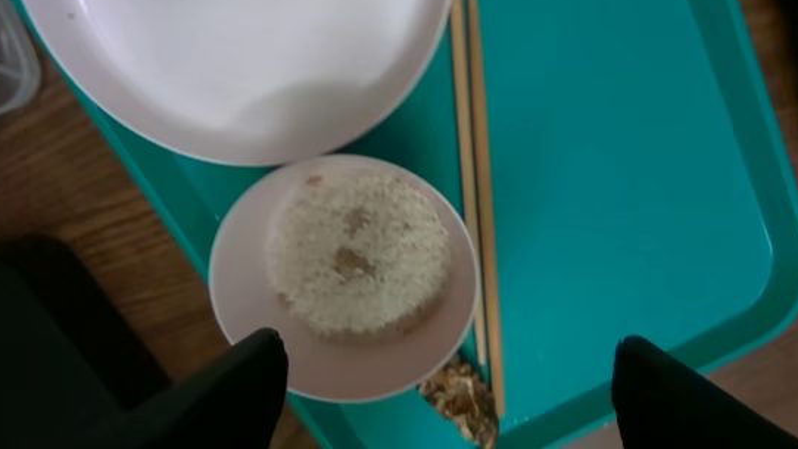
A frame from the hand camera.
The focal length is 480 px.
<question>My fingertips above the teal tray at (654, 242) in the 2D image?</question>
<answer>no</answer>
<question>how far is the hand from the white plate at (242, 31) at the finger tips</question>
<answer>about 19.7 centimeters</answer>
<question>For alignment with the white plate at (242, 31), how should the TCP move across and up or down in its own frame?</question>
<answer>left 10.0 centimeters and up 3.8 centimeters</answer>
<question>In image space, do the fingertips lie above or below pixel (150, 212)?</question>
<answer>below</answer>
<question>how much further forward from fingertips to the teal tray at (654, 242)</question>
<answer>about 16.3 centimeters</answer>
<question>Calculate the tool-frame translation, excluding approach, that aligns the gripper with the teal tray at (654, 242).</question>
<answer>right 11.7 centimeters and down 7.9 centimeters</answer>
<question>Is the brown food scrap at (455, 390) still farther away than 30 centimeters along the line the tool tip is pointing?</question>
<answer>no</answer>
